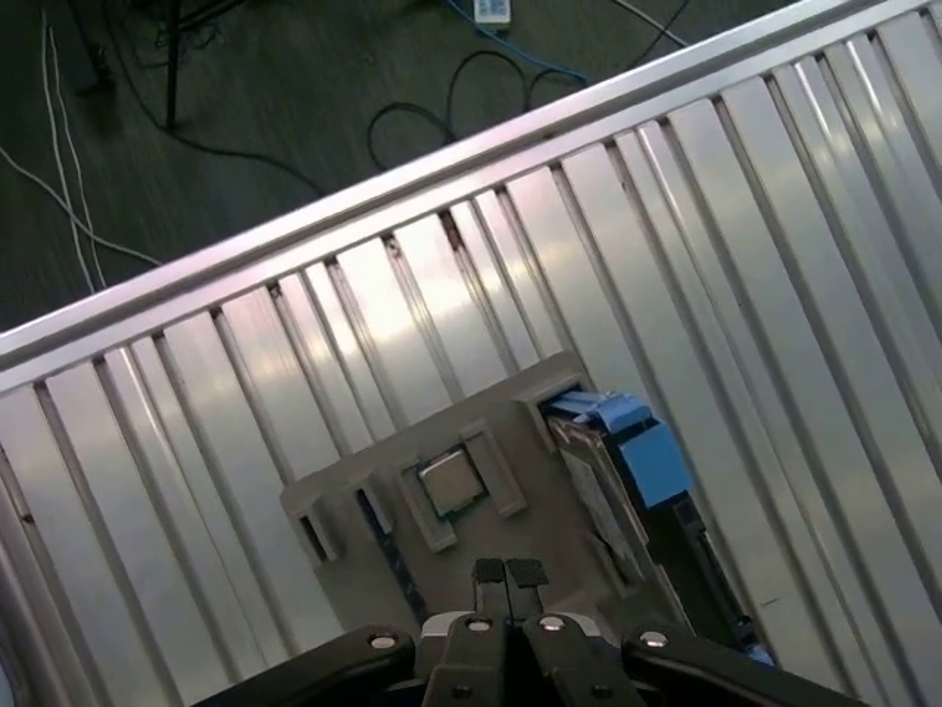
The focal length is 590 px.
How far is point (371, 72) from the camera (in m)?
1.22
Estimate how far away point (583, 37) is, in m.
1.25
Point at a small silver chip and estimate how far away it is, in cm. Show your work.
Position in the image: (449, 479)
Edges: (440, 460), (463, 506)
Size in pixels = √((463 − 440)² + (506 − 460)²) = 51 px
Actual size ≈ 3.2 cm
Distance = focal length × actual size ÷ size in pixels = 590 × 3.2 ÷ 51 = 37.0 cm
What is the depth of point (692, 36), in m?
1.27
